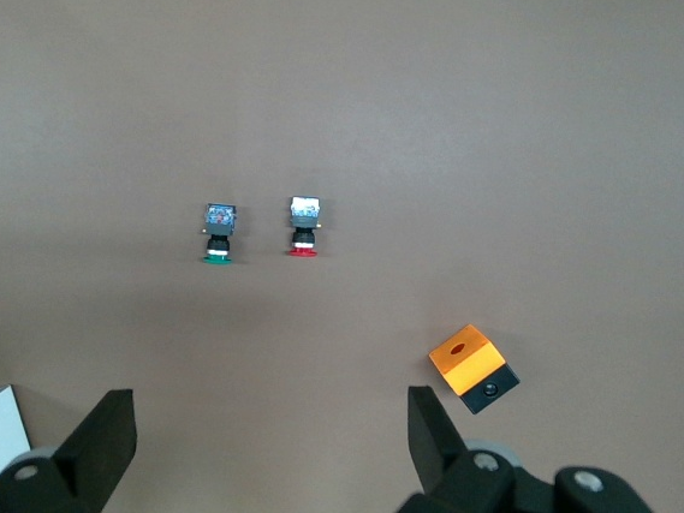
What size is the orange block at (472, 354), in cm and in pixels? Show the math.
Physical size ≈ 6.8 cm
Edges: (443, 375), (489, 342)
Apparent size = sqrt((489 - 443)^2 + (375 - 342)^2) = 57 px
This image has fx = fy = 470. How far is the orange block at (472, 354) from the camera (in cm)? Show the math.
Distance from the camera = focal length * physical size / apparent size = 470 * 6.8 / 57 = 56.1 cm
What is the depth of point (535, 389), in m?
0.640
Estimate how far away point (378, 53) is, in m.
0.602
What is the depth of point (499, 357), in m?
0.558
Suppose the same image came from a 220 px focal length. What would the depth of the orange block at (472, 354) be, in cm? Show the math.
Distance from the camera = focal length * physical size / apparent size = 220 * 6.8 / 57 = 26.2 cm
